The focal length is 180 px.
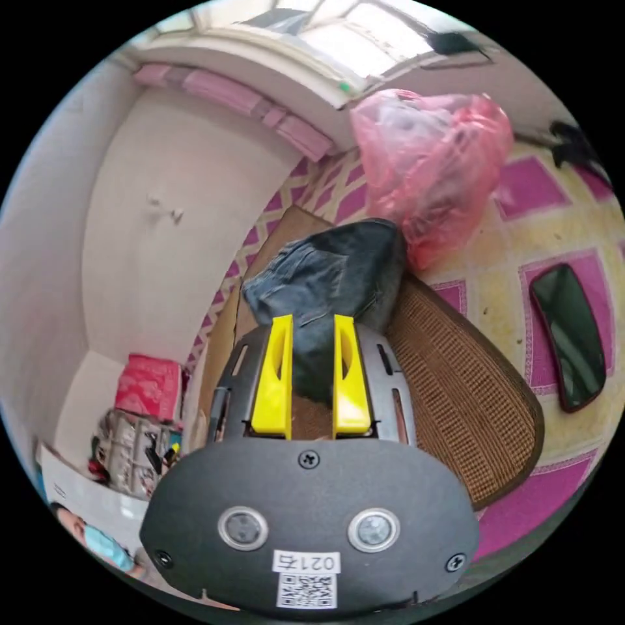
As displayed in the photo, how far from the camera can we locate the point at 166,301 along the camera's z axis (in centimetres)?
227.5

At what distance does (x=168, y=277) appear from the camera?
81.53 inches

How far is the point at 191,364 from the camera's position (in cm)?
323.0

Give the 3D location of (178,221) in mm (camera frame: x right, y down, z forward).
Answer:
(-1657, -1179, 1690)

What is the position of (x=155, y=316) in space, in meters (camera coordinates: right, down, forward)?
(-2.606, -0.049, 2.358)

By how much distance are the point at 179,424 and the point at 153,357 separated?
56.13 inches

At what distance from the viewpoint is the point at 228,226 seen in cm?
193.2

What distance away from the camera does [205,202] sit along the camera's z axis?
166.1 centimetres

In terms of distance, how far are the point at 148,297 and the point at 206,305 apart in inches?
38.68

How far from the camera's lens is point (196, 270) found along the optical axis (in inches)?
84.53

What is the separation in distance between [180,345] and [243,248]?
218.9 centimetres

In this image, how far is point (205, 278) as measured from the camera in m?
2.261

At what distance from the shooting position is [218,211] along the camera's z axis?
1.778 m

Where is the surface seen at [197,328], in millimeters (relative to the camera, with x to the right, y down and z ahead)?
(-1955, 144, 2726)

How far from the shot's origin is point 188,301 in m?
2.382
